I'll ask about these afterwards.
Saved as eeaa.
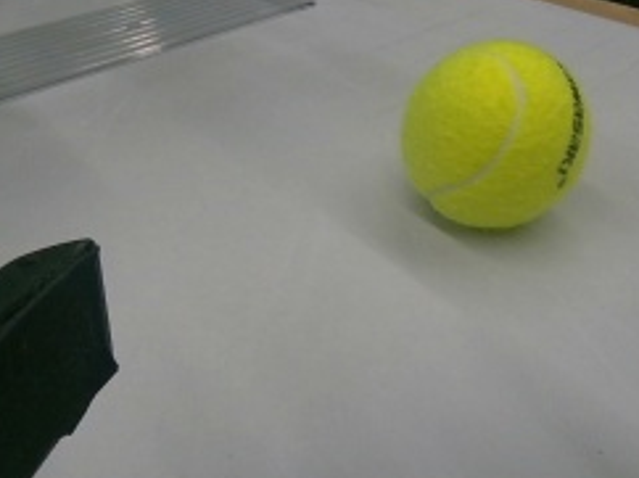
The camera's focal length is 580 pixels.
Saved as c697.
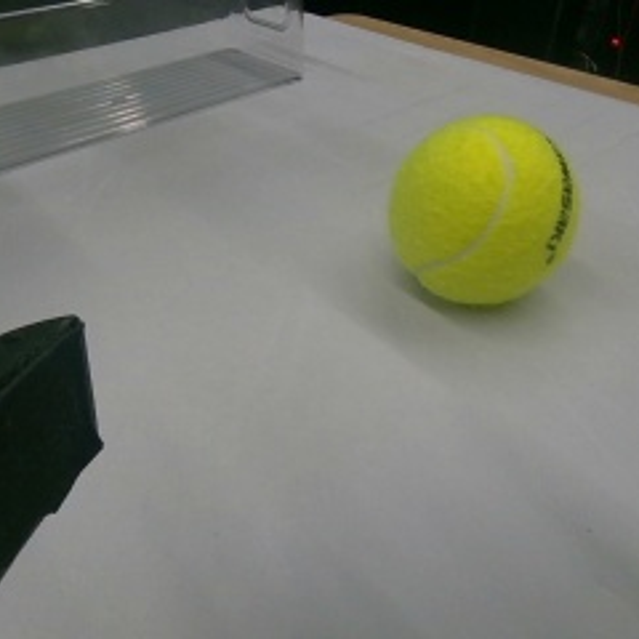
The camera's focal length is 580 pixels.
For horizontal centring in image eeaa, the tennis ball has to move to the left.
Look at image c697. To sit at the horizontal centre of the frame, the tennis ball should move left.
